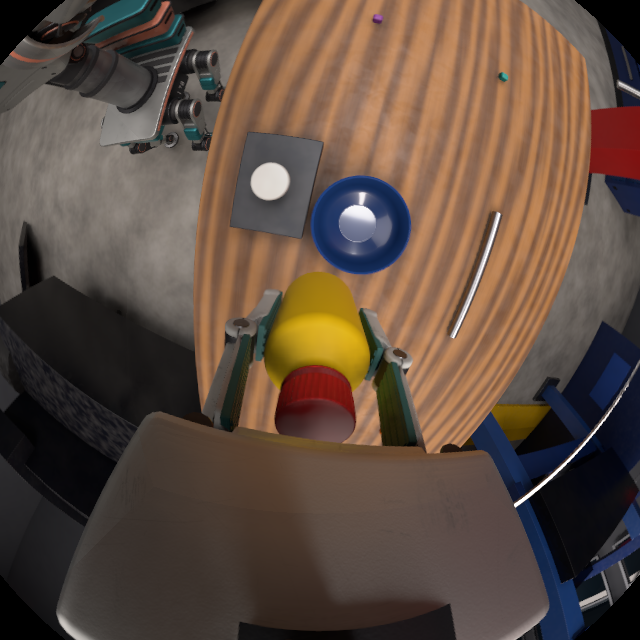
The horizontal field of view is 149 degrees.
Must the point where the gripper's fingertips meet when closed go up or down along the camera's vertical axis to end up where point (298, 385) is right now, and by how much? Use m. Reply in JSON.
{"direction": "down", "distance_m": 0.023}

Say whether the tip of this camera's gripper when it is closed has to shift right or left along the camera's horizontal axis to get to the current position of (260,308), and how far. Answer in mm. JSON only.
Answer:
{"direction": "left", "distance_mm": 35}

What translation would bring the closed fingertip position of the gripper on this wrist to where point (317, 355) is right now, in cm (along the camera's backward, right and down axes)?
(5.9, 0.0, 1.4)

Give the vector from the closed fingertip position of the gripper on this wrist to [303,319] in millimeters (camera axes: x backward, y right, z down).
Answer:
(52, -7, -3)

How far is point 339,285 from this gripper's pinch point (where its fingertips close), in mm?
32

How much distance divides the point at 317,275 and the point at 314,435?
0.121m

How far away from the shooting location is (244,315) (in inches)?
18.17

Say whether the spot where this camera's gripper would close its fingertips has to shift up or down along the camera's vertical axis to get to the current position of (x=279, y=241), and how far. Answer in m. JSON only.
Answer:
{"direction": "up", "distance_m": 0.136}

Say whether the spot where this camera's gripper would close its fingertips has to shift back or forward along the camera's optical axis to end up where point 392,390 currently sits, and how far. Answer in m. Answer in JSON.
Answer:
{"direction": "back", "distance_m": 0.063}

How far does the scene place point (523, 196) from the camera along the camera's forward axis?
0.338 m

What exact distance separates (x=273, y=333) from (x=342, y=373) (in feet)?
0.134

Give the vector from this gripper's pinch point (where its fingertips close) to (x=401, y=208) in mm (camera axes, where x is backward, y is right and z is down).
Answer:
(-159, 124, -171)

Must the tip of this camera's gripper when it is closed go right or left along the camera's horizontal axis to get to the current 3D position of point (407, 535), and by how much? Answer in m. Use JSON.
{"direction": "right", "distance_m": 0.018}

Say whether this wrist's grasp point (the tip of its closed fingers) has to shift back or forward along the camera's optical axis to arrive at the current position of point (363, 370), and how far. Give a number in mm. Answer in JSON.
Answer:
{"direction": "back", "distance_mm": 44}

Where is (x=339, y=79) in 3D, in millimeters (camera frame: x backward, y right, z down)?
(-268, 32, -397)

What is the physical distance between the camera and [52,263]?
3.873ft

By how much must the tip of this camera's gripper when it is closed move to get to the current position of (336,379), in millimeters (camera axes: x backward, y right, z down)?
(71, 8, 22)

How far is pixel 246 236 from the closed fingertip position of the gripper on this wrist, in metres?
0.294

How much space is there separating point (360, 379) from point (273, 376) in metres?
0.047

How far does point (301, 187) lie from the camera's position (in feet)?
1.092
